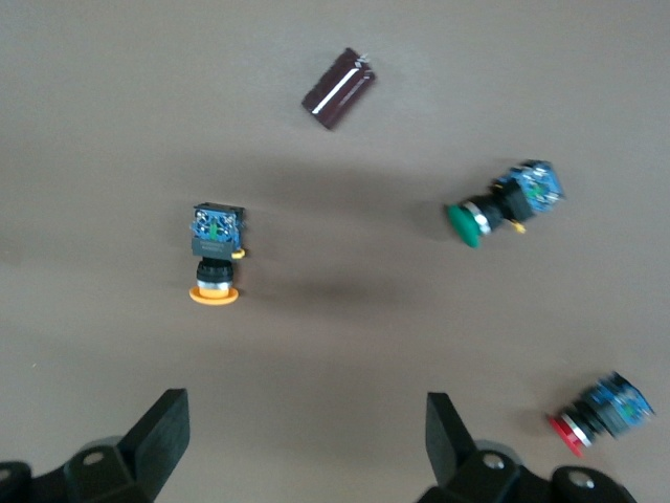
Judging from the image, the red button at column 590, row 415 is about 76 millimeters long.
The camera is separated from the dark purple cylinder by 282 millimeters.
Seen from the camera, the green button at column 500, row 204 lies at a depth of 305 millimeters.
